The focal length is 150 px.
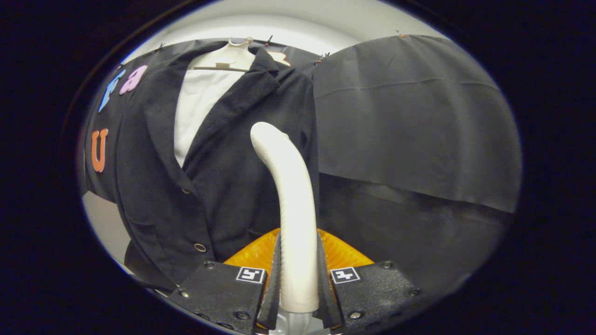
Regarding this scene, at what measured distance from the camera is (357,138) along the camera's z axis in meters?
0.442

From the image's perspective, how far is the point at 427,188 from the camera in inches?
10.21

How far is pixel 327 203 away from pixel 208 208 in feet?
1.472

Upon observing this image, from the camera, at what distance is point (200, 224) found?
161 millimetres

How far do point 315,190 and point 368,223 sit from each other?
0.269 m

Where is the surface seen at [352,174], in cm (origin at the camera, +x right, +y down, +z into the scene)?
(15.4, 1.5, 44.6)

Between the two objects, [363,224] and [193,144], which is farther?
[363,224]

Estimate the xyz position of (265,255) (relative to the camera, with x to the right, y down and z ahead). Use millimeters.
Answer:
(-25, 68, 86)

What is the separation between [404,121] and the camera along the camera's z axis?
319mm

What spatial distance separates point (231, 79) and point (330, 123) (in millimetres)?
444

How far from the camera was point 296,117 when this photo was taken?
0.734 feet

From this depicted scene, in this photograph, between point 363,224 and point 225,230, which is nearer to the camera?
point 225,230

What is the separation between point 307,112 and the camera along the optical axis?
0.772 ft

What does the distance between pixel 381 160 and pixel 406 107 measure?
0.652 feet

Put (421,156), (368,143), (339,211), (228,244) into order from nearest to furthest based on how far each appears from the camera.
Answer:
1. (228,244)
2. (421,156)
3. (368,143)
4. (339,211)

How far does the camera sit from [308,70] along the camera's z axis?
0.687 m

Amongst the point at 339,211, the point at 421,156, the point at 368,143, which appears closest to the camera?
the point at 421,156

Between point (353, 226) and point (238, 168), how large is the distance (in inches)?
16.78

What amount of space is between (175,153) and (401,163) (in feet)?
1.528

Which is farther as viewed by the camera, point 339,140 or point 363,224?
point 339,140

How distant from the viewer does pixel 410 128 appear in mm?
307

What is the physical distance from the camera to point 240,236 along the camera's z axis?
0.632ft

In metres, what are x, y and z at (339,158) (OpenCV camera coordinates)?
(0.124, -0.042, 0.492)
